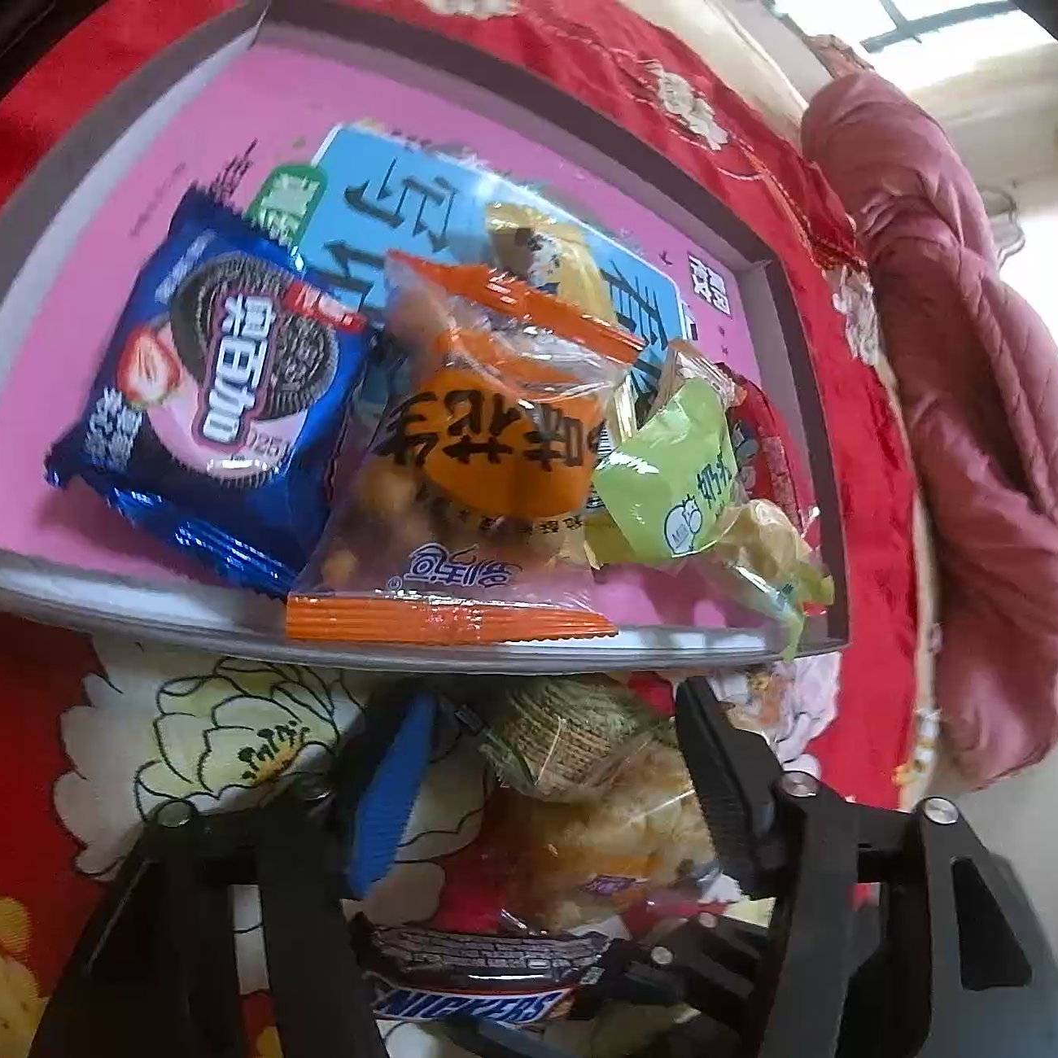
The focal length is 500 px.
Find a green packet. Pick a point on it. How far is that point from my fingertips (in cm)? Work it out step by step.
Where the fingertips would meet: pixel (560, 689), depth ≈ 13.1 cm
Green packet: pixel (668, 479), depth ≈ 13.4 cm
Forward = object depth − fingertip depth = 13.4 − 13.1 = 0.3 cm
Right of the fingertips ≈ 2.9 cm
Down from the fingertips ≈ -5.6 cm
Straight-line distance = √(forward² + right² + down²) = √(0.3² + 2.9² + (-5.6)²) = 6.3 cm
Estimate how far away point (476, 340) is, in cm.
8.8
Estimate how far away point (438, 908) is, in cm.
10.5
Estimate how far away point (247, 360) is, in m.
0.074
